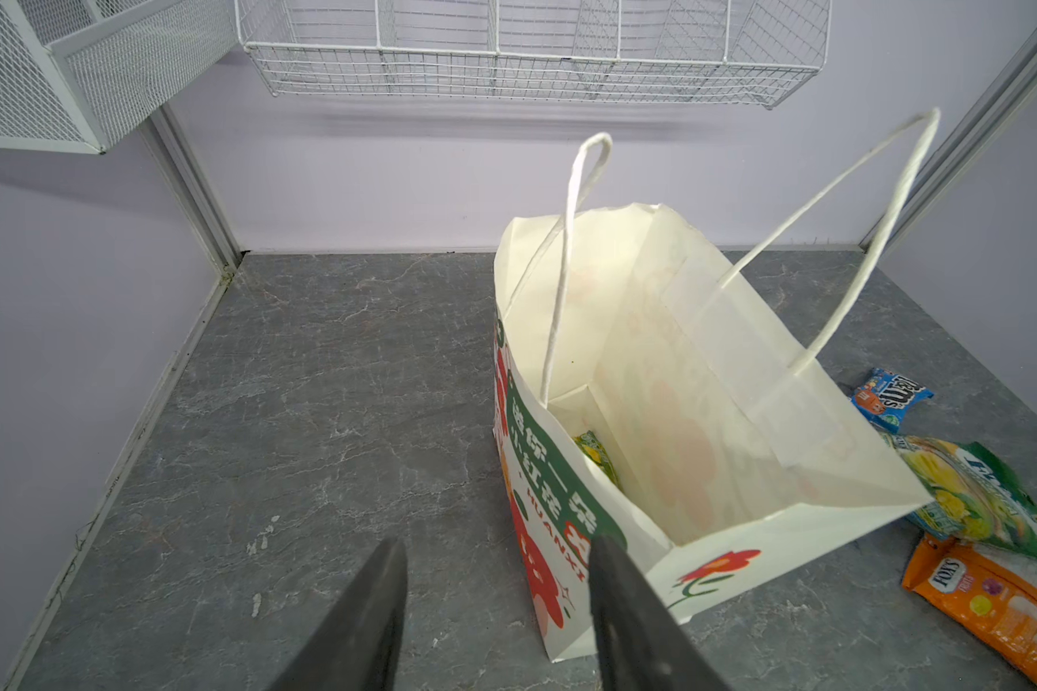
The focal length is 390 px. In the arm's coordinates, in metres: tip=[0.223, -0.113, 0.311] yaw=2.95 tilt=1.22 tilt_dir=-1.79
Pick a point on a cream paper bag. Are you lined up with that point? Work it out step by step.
Cream paper bag: pixel (647, 351)
Spot straight below the gripper: (463, 680)
Error right in the picture ≈ 0.138 m
Error up in the picture ≈ 0.178 m
Picture right, in the arm's axes = (cos(yaw), sin(yaw)) = (cos(2.95), sin(2.95)) = (-0.982, 0.190)
Picture up, in the arm's axes = (-sin(yaw), cos(yaw)) = (-0.190, -0.982)
Move = error right * picture right + error up * picture up = 0.138 * (-0.982, 0.190) + 0.178 * (-0.190, -0.982) = (-0.169, -0.149) m
Goal = tip + move = (0.223, -0.113) + (-0.169, -0.149) = (0.054, -0.262) m
Length of the move = sqrt((-0.169)^2 + (-0.149)^2) = 0.225 m
Lined up (within 0.02 m)? 0.225 >= 0.02, so no
